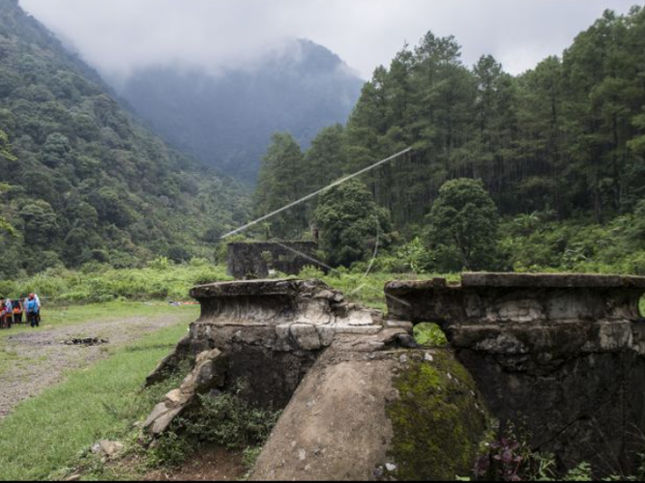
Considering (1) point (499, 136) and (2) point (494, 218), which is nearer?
(2) point (494, 218)

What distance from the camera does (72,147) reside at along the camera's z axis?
49431 mm

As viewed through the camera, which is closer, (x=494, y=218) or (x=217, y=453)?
(x=217, y=453)

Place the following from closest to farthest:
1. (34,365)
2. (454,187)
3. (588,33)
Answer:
1. (34,365)
2. (454,187)
3. (588,33)

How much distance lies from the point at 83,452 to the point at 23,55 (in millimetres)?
78687

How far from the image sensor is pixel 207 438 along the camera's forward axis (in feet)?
13.5

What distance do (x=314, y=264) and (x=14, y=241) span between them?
76.0ft

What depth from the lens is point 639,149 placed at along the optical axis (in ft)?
72.6

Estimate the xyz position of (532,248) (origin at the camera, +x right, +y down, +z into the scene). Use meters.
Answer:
(10.02, 0.35, 22.47)

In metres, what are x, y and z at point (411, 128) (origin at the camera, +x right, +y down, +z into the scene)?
(6.03, -7.64, 31.79)

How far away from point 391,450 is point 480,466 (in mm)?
634

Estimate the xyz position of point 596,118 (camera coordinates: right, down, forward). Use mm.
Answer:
(15176, -6840, 26147)

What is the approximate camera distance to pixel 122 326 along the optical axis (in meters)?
15.6

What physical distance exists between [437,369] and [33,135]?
55.0m

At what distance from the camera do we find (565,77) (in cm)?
2825

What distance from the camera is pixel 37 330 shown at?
1507 cm

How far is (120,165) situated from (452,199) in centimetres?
4368

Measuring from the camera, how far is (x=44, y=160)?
4517cm

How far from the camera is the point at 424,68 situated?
33.2 meters

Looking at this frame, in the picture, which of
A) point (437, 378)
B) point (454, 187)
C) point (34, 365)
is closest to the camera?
point (437, 378)

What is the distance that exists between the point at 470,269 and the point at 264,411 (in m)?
18.9

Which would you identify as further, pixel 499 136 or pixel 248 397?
pixel 499 136

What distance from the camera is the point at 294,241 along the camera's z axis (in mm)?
24027
